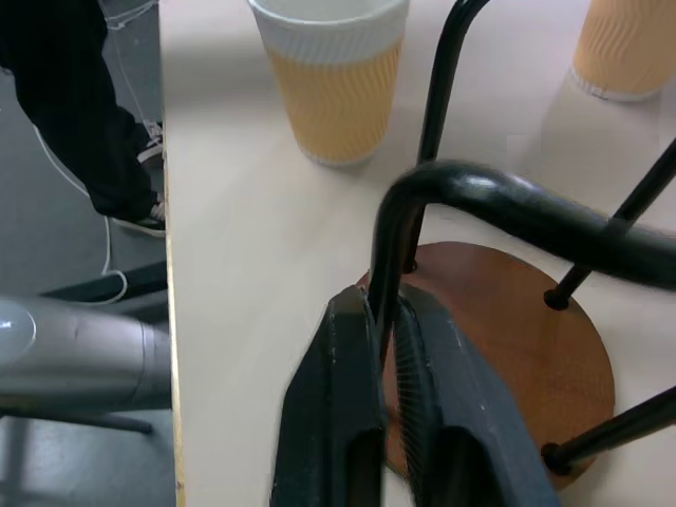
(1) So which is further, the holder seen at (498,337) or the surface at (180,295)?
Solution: The surface at (180,295).
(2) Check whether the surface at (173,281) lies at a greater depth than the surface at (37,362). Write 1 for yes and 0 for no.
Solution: 0
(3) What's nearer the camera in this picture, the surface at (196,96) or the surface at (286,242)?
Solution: The surface at (286,242).
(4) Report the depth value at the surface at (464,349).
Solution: About 7.0 centimetres.
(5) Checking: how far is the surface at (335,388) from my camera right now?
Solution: About 6.3 centimetres.
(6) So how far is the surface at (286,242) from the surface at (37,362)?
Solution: About 26.2 centimetres.
